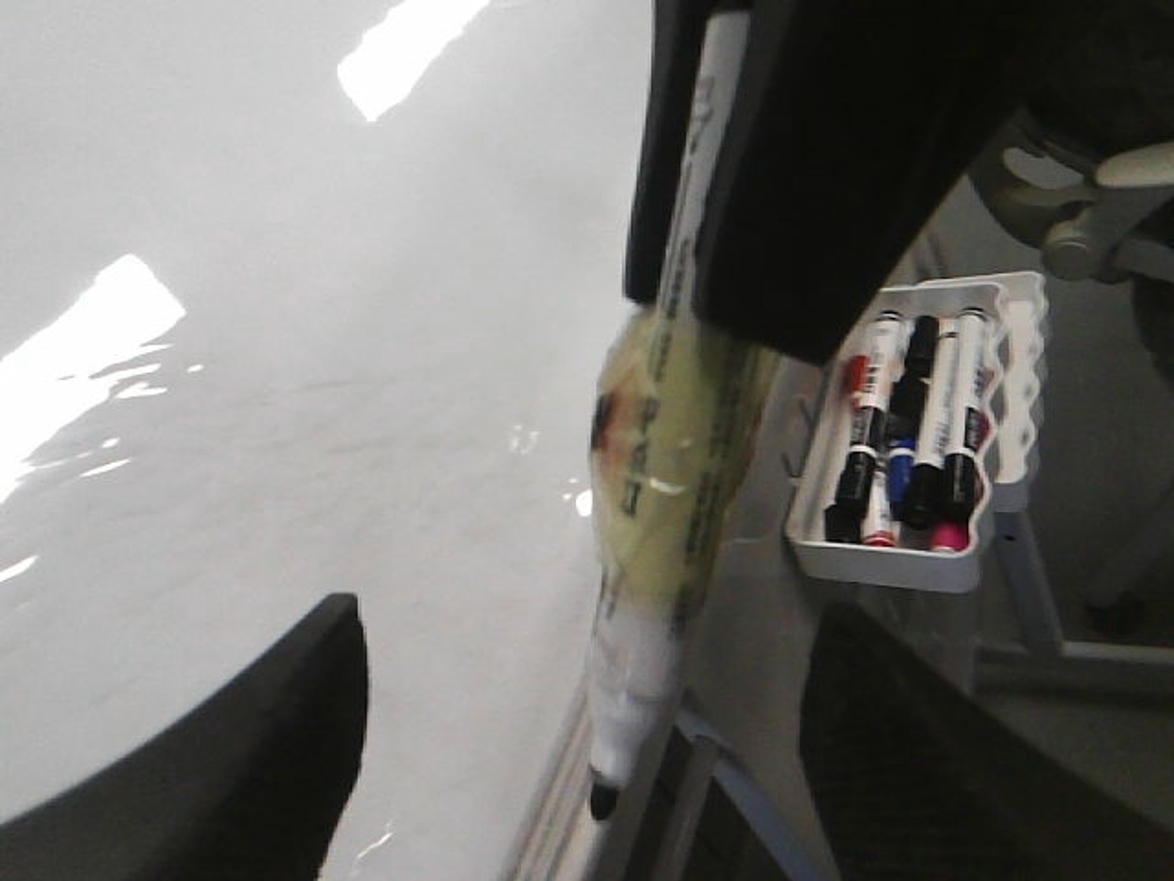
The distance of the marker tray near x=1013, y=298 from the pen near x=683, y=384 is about 19.2 in.
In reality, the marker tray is 5.2 in wide.
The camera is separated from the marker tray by 21.4 in.
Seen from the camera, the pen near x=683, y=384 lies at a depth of 4.8 in.
